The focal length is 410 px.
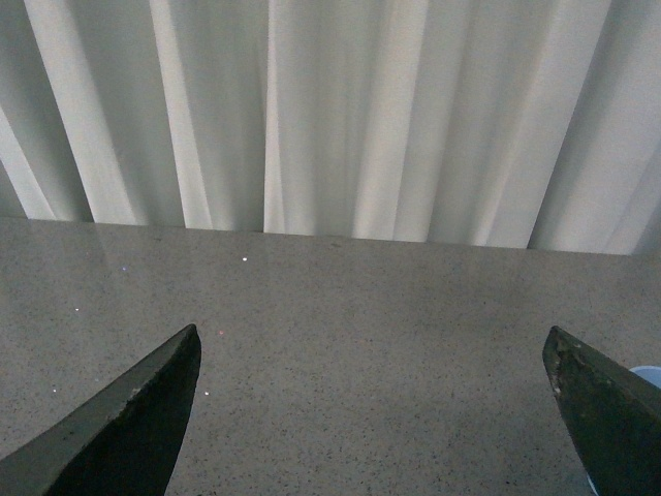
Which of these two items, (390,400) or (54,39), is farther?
(54,39)

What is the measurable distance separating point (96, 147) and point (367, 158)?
413 mm

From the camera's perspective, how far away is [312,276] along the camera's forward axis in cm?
59.5

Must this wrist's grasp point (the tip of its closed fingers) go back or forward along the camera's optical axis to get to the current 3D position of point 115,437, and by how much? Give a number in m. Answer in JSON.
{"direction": "back", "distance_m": 0.036}

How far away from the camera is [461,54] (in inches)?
20.61

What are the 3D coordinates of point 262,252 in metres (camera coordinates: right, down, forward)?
(-0.106, -0.002, 0.649)

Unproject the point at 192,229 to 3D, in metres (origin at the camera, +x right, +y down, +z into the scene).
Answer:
(-0.236, -0.041, 0.708)

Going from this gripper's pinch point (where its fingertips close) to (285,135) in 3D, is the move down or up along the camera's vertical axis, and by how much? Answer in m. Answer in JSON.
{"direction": "up", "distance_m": 0.190}

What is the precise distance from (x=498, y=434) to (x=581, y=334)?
8.33 inches

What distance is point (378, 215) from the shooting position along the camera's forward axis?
669 millimetres

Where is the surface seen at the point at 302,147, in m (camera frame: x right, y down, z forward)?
(-0.041, -0.157, 0.606)

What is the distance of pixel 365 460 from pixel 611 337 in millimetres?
356

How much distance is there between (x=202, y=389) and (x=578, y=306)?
1.604 feet

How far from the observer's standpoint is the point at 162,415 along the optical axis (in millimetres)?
80

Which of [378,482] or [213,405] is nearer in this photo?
[378,482]

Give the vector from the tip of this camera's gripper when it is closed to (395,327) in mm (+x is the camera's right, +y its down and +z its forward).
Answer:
(70, 68, 402)

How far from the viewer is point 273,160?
0.618m

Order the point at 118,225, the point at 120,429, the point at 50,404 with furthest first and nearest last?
the point at 118,225 → the point at 50,404 → the point at 120,429

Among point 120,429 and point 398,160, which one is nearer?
point 120,429

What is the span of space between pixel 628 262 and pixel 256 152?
0.625 metres

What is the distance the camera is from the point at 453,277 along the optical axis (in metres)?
0.605

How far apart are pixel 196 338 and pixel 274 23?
49.9 cm

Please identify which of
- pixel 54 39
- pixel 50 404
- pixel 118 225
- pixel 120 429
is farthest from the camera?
pixel 118 225

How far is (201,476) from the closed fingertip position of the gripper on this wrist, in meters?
0.304

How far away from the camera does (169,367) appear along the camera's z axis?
0.268 feet

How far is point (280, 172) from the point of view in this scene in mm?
628

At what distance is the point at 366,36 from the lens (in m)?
0.538
